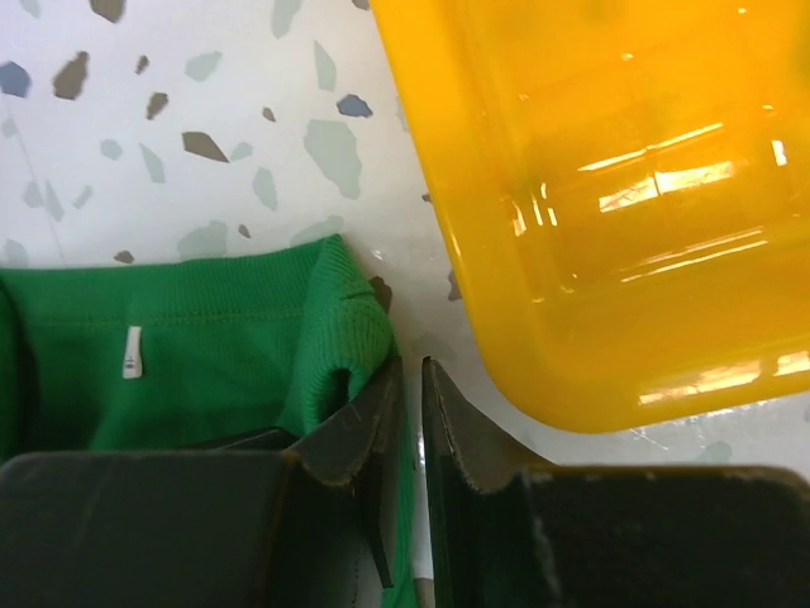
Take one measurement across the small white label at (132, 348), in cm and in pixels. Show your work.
Real size ≈ 1.8 cm
Opposite edges: (132, 327), (132, 378)
Size in the image = 378 - 327 = 51 px
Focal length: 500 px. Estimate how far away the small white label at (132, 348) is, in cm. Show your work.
Distance = focal length · real size / size in the image = 500 · 1.8 / 51 = 17.6 cm
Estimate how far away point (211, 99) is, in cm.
16.1
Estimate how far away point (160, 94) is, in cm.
16.5
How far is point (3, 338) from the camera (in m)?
0.180
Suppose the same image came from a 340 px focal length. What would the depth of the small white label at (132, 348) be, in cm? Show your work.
Distance = focal length · real size / size in the image = 340 · 1.8 / 51 = 12.0 cm
